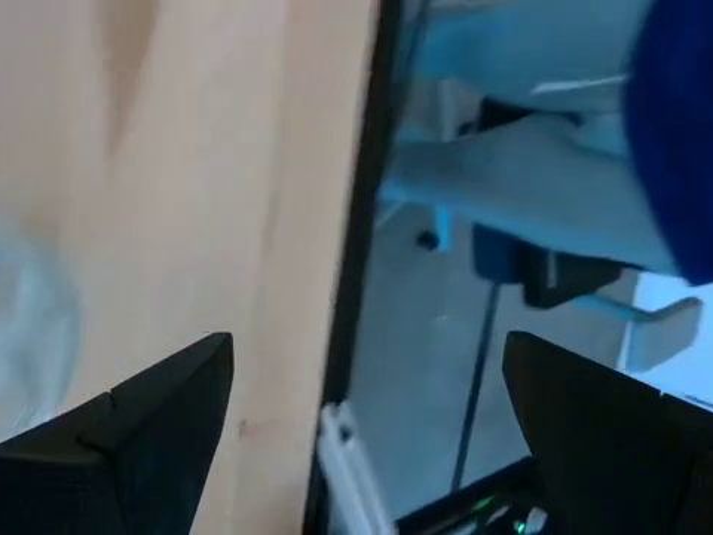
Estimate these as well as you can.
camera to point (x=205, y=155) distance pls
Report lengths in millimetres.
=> Looks like 209 millimetres.
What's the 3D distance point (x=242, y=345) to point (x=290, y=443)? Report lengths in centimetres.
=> They're about 7.6 centimetres apart.
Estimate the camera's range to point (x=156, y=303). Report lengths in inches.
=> Its depth is about 8.2 inches.
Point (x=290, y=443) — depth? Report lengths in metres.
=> 0.279 metres.
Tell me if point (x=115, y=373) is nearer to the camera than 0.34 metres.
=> yes
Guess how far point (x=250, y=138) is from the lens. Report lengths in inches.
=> 8.7 inches.
